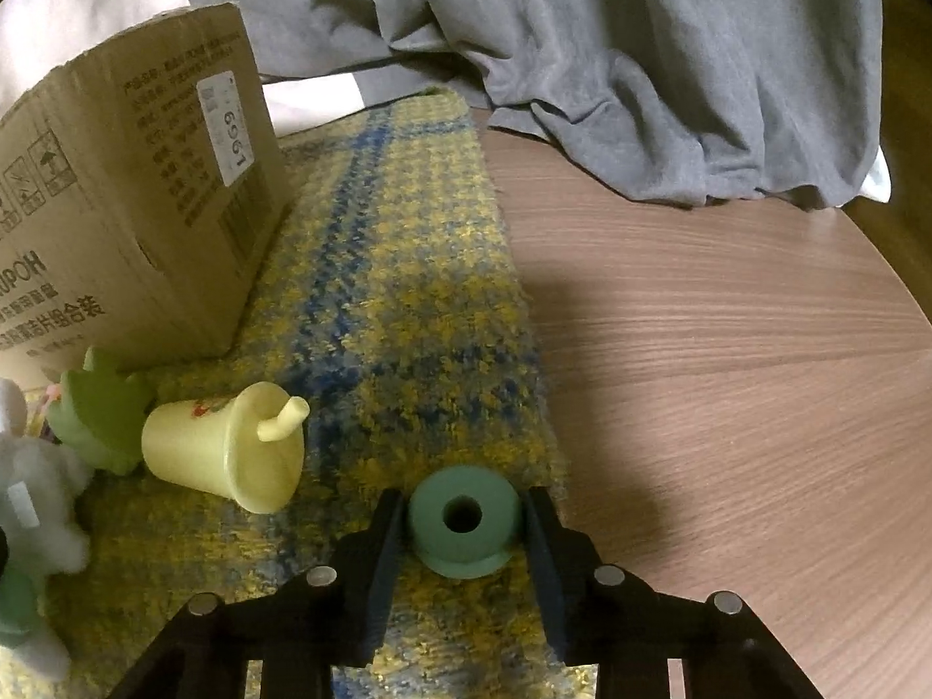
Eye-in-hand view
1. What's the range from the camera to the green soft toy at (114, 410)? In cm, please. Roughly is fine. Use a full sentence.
The distance between the lens and the green soft toy at (114, 410) is 12 cm.
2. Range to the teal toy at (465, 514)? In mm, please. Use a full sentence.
The distance from the camera to the teal toy at (465, 514) is 120 mm.
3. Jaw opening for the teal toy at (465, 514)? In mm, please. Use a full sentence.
The breadth of the teal toy at (465, 514) is about 32 mm.
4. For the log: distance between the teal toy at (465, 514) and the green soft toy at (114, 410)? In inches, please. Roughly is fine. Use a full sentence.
distance from the teal toy at (465, 514) to the green soft toy at (114, 410) is roughly 6 in
